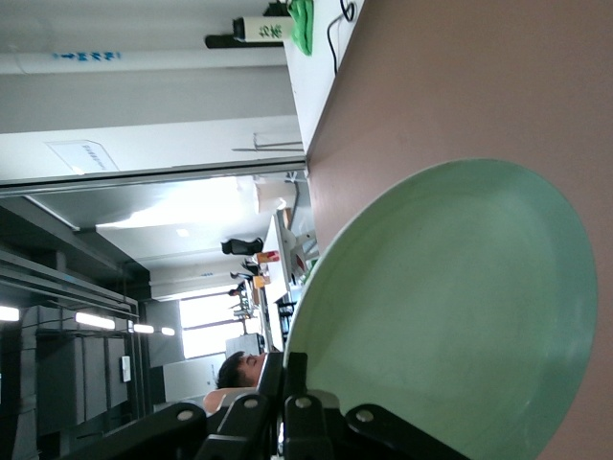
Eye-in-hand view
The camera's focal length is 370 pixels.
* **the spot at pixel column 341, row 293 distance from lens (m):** 0.173
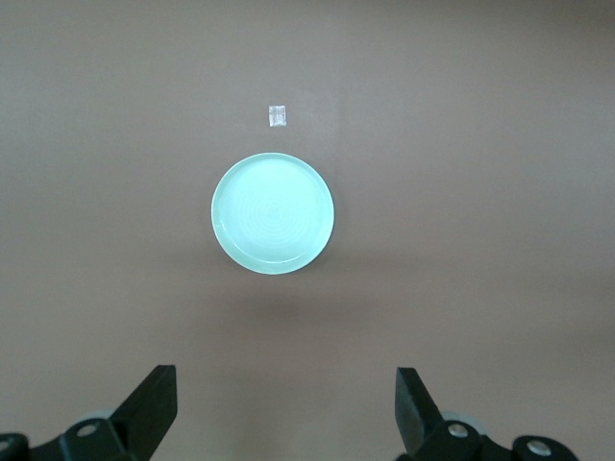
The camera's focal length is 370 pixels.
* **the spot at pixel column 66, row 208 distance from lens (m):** 0.571
